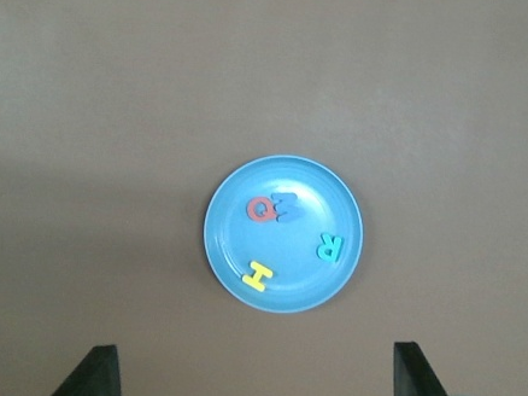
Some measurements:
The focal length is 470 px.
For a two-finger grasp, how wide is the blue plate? 7.7 in or so.
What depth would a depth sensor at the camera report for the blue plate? 23.5 in, roughly.
